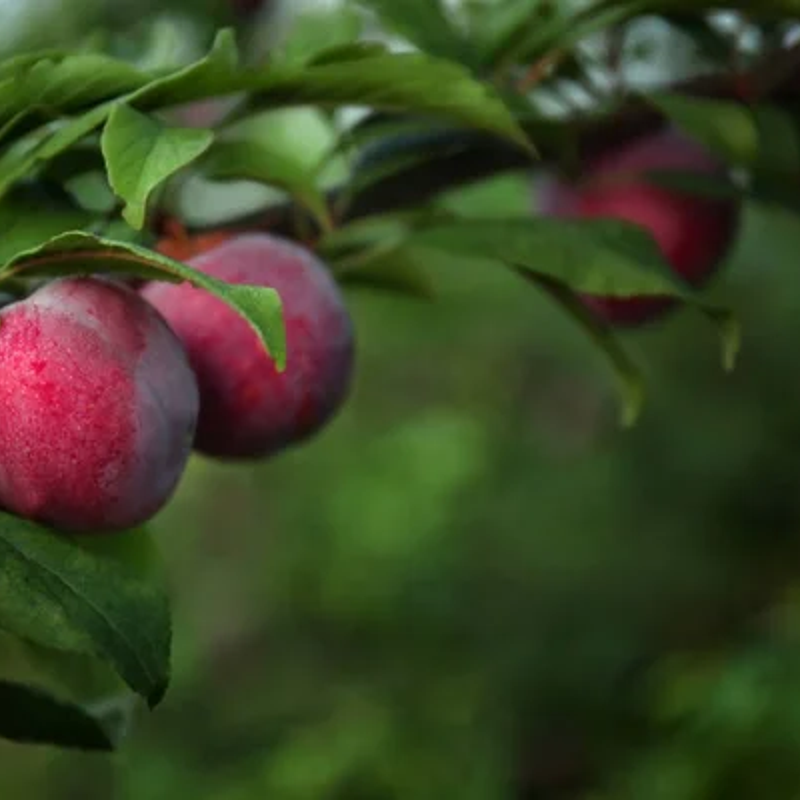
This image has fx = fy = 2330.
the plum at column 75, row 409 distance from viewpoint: 466 mm
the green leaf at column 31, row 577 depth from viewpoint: 443 mm
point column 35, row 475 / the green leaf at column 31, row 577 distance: 29 mm
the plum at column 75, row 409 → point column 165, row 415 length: 19 mm
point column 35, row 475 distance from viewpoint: 465 mm
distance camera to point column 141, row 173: 447 mm
